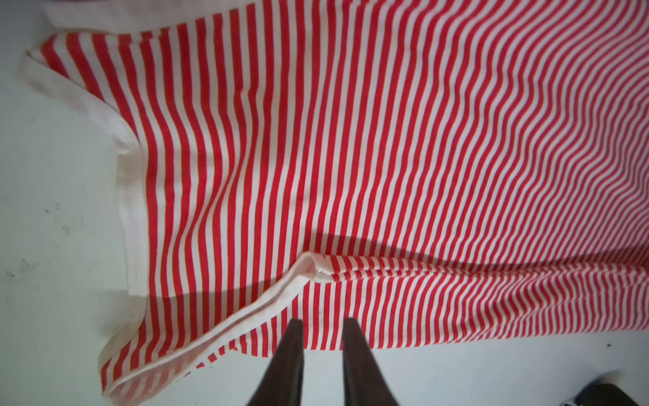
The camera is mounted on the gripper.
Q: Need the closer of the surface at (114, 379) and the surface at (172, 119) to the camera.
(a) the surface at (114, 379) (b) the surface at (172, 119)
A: b
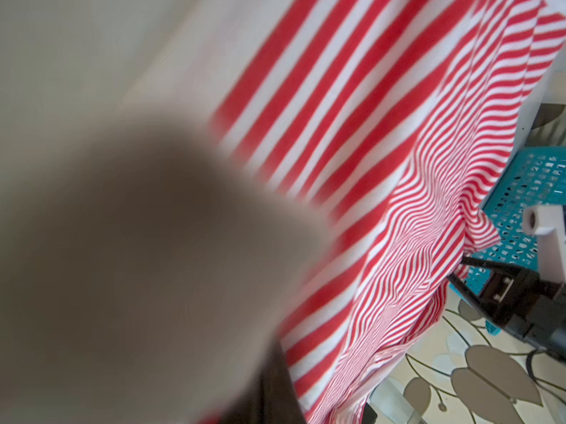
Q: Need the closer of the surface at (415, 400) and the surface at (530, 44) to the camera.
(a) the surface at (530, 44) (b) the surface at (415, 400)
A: a
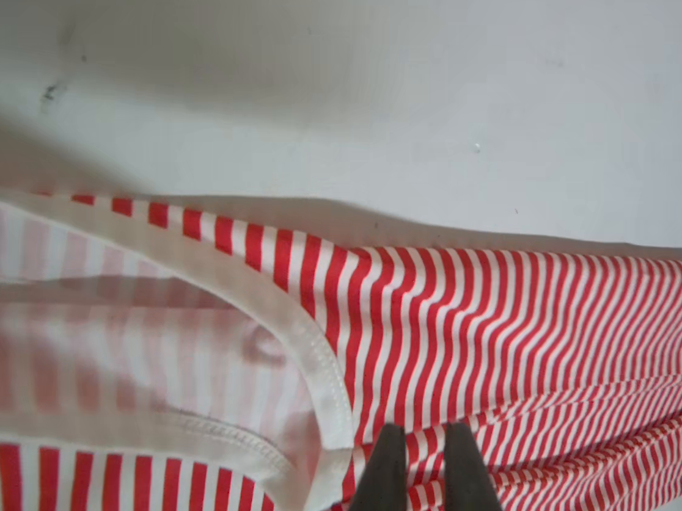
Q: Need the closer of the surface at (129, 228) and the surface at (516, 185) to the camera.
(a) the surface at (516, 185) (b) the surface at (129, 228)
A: b
